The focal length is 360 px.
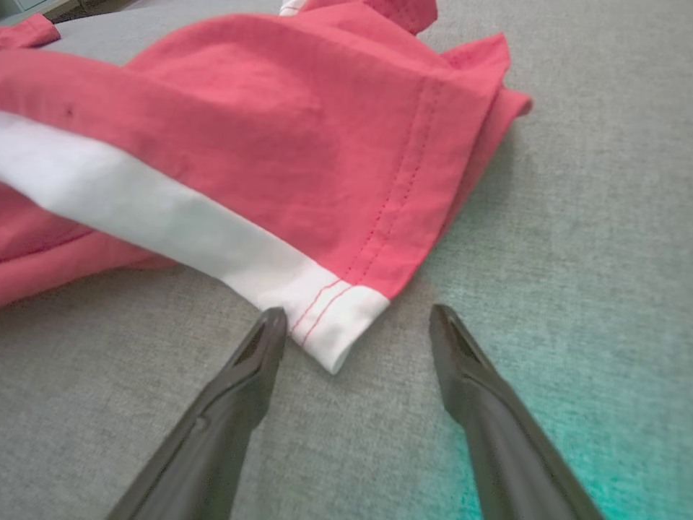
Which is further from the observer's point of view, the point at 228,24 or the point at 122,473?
the point at 228,24

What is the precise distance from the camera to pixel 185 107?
103 mm

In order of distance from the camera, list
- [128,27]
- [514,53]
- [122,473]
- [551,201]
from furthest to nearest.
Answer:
[128,27] > [514,53] > [551,201] > [122,473]

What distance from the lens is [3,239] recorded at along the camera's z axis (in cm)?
10.6

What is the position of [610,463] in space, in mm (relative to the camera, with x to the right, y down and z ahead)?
(59, 45, 73)

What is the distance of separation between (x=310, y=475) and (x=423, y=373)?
0.126 feet

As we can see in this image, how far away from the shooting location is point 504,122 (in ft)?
0.351

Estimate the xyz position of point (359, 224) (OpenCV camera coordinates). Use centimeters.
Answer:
(0.4, -1.1, 11.1)

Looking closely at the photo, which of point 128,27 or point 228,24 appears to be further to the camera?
point 128,27

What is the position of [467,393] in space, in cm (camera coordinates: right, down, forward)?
(2.7, 2.9, 7.5)

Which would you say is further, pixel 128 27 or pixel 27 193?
pixel 128 27

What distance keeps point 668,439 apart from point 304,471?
0.085 metres

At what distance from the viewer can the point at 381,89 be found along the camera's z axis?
0.108m

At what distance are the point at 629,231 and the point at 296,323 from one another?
0.102 m

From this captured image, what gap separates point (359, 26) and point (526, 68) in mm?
79

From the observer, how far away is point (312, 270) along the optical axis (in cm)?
11.0

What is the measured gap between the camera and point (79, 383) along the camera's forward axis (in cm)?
11.1

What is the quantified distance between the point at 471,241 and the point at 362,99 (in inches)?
2.13

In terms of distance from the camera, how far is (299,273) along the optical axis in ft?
0.360

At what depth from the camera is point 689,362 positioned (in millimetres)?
81

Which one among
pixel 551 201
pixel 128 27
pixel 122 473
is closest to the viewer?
pixel 122 473

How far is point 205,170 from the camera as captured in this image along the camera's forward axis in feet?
0.345

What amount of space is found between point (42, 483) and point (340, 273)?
10.8cm
